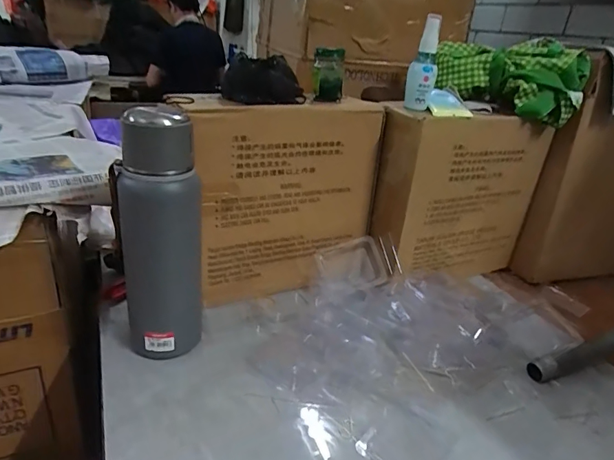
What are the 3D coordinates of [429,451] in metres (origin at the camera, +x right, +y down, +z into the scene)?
(0.120, 0.217, 0.430)

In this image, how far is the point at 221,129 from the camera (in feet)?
1.674

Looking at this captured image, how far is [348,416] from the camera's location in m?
0.458

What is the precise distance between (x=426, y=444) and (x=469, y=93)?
52.1cm

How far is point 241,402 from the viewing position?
46.5 cm

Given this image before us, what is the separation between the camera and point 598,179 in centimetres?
73.4

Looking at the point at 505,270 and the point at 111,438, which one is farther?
the point at 505,270

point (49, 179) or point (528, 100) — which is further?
point (528, 100)

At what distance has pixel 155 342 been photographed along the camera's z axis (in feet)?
1.620

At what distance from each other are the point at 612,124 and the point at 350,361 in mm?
564

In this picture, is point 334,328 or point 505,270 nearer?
point 334,328

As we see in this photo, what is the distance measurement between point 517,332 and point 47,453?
71.6 centimetres

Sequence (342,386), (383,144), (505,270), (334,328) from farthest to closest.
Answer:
1. (505,270)
2. (383,144)
3. (334,328)
4. (342,386)

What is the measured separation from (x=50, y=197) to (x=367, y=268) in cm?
45.8

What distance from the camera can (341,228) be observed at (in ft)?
2.185

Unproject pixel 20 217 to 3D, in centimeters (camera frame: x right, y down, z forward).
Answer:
(-32.1, -1.4, 49.1)

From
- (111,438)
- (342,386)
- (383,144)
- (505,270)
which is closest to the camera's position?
(111,438)

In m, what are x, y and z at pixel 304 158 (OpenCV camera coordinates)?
(-0.003, -0.096, 0.586)

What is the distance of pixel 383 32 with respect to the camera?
800mm

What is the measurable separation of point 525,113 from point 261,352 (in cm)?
51.2

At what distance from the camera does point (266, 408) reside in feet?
1.514

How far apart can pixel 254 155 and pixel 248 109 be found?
0.056 m

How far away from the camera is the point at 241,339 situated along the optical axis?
1.813 ft
